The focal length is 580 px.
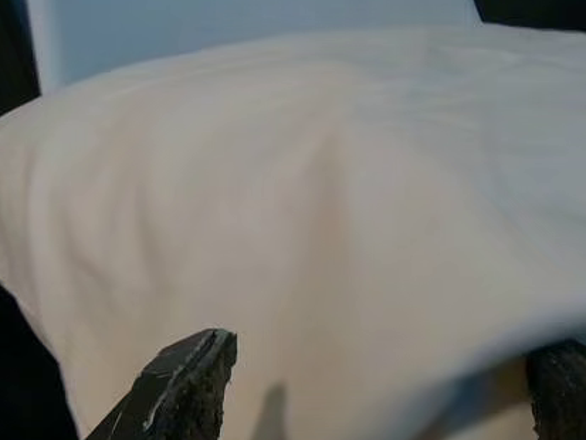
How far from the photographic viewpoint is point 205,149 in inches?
7.79

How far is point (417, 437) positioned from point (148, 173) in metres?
0.139

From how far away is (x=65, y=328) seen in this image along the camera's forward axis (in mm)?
225

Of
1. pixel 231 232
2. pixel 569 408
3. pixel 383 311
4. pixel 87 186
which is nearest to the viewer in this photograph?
pixel 569 408

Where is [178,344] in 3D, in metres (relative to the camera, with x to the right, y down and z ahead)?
(-0.021, 0.023, 0.104)

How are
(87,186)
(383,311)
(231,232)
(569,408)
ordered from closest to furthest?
(569,408) < (383,311) < (231,232) < (87,186)

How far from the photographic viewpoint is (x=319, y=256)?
0.456 feet

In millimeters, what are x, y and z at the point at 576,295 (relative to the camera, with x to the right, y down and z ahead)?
(48, 13, 96)

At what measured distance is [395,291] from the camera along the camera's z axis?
0.115 metres

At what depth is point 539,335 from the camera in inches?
3.75

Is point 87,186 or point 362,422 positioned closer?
point 362,422

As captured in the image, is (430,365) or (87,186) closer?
(430,365)

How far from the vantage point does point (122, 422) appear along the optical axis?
0.080 m

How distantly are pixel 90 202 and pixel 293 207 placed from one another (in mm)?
104

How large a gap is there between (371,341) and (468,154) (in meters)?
0.059

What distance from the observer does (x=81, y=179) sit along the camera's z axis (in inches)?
9.27

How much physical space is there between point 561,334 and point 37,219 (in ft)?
0.720

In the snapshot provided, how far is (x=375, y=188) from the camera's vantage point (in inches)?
5.50

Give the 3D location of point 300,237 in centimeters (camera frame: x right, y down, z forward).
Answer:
(0.2, 0.5, 14.9)

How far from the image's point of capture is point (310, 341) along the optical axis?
5.04 inches

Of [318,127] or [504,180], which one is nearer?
[504,180]

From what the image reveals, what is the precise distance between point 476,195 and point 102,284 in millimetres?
142

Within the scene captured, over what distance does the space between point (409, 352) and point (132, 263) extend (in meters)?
0.121
